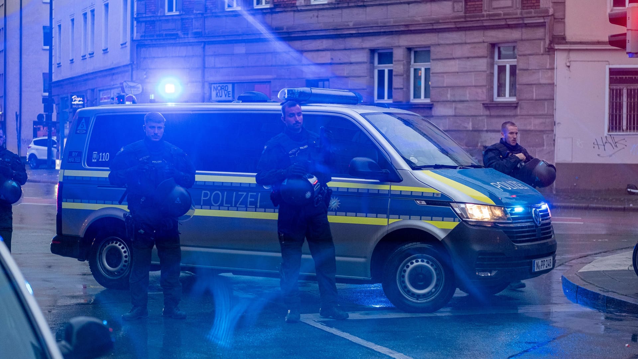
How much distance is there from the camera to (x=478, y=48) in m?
24.0

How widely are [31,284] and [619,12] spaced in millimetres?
7007

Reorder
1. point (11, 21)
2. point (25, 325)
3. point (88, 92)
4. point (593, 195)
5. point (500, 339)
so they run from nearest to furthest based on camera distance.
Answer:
point (25, 325)
point (500, 339)
point (593, 195)
point (88, 92)
point (11, 21)

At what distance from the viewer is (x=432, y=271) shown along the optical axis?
726cm

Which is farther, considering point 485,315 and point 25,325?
point 485,315

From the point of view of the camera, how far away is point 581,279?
29.0ft

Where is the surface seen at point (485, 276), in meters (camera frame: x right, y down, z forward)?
(1.43, 0.83, 7.09)

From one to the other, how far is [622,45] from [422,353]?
4.71 meters

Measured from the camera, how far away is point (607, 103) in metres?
23.2

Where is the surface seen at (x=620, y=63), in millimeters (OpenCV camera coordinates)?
(8403, -3236, 23047)

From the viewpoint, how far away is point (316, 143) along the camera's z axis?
720 cm

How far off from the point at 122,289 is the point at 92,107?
2006 millimetres

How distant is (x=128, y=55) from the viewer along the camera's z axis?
3297cm

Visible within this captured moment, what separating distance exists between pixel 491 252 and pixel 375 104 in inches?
94.8

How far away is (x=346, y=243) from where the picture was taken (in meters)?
7.57

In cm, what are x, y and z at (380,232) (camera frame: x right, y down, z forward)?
(55, 48, 741)

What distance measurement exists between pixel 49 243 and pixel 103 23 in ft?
88.8

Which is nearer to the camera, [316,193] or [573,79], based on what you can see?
[316,193]

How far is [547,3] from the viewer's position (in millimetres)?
23094

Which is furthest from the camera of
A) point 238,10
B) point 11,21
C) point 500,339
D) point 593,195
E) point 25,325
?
point 11,21

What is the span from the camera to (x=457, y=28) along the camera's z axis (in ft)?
79.6

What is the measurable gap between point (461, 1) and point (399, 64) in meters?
2.67

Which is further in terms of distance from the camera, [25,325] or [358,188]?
[358,188]
